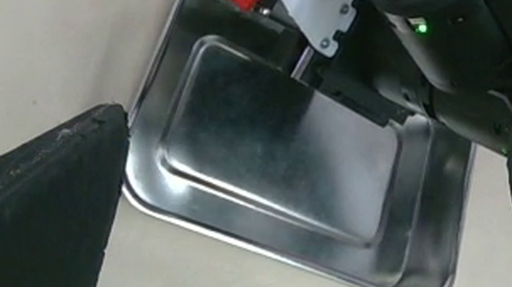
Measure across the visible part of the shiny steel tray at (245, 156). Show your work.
Physical span ≈ 22.4 cm
Edge pixels: (150, 74), (467, 185)
Span in the image = √((467 - 150)² + (185 - 74)²) = 336 px
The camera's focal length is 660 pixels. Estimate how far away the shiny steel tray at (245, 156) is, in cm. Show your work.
Distance from the camera = focal length × physical span / span in the image = 660 × 22.4 / 336 = 44.0 cm
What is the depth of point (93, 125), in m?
0.131
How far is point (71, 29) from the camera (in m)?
0.383
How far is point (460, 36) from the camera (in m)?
0.241
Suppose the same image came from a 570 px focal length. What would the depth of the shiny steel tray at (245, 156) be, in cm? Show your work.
Distance from the camera = focal length × physical span / span in the image = 570 × 22.4 / 336 = 38.0 cm
